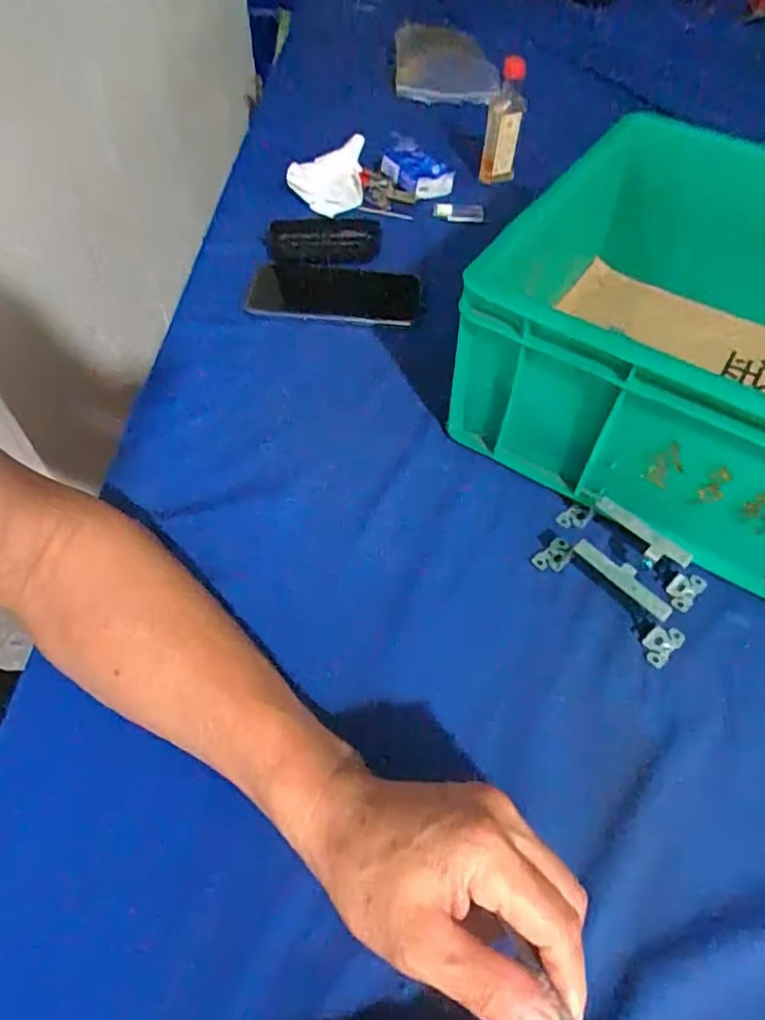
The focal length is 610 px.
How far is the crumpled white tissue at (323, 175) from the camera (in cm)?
67.7
